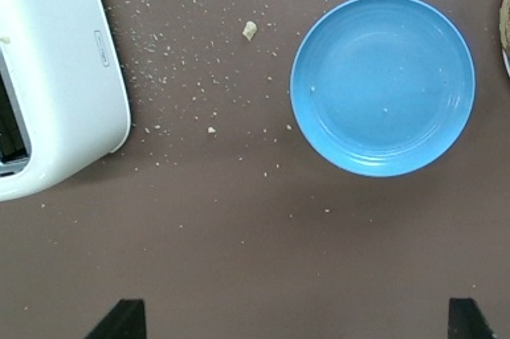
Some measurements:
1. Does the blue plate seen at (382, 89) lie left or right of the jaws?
right
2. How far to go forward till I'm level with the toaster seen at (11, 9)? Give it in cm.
25.0
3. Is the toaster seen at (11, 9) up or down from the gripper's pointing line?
up
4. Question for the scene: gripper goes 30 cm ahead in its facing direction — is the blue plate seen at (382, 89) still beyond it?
yes
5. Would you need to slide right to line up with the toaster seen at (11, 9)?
no
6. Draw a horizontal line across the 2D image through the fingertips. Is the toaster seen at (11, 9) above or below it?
above
